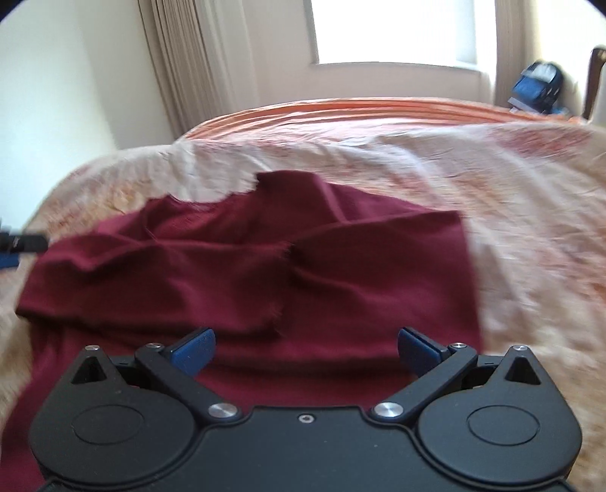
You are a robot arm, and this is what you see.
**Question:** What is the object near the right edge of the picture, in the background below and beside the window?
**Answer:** It is a blue and black bag.

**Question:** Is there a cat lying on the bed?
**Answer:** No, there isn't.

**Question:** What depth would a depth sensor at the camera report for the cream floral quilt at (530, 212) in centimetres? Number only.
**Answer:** 28.6

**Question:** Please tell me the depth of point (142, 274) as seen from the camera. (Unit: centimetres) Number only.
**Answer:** 25.1

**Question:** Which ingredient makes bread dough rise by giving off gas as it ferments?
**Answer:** Yeast.

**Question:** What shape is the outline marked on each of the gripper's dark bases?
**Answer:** A circle.

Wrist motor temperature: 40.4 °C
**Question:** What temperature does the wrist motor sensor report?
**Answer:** 40.4 °C

